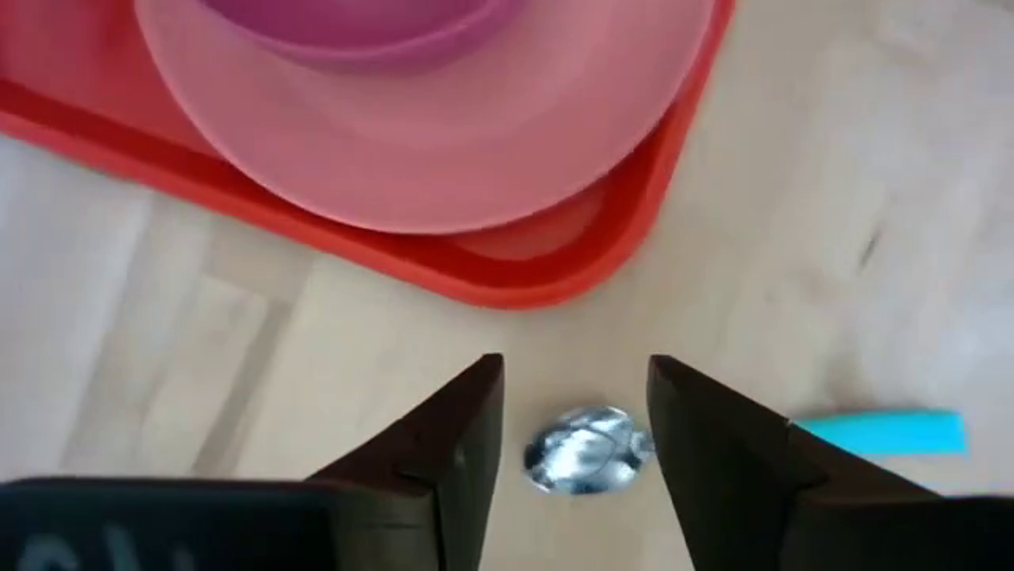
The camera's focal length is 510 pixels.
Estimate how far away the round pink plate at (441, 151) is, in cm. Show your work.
True span ~ 20.1 cm
Edge pixels: (190, 116), (659, 116)
Span in pixels = 659 - 190 = 469 px
Distance = focal length * true span / span in pixels = 510 * 20.1 / 469 = 21.9 cm
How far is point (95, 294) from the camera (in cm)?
23.8
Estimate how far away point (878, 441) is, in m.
0.22
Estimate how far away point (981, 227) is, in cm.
23.8
